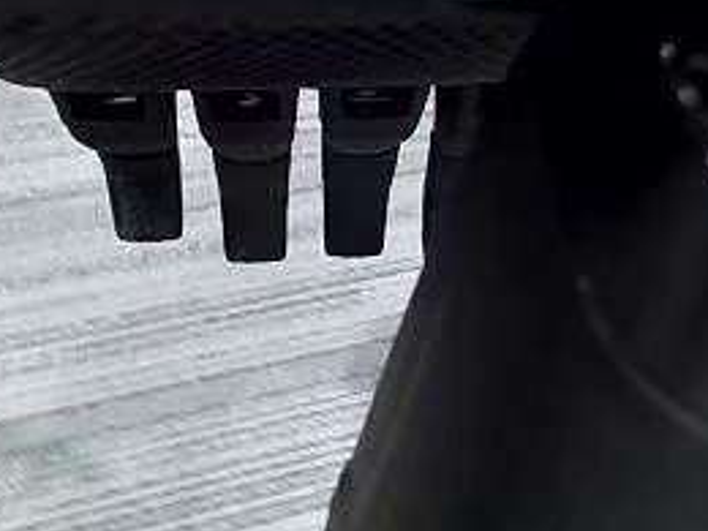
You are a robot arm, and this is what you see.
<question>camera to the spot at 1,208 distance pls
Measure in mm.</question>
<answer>623 millimeters</answer>
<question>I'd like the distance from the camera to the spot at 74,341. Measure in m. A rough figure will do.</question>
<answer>0.61 meters</answer>
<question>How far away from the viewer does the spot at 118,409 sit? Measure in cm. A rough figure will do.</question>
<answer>61 centimeters</answer>
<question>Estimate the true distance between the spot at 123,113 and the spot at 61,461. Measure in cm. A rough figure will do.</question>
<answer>53 centimeters</answer>
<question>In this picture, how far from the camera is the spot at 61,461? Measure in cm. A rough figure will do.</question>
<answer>60 centimeters</answer>
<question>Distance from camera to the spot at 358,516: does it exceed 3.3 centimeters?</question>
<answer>yes</answer>
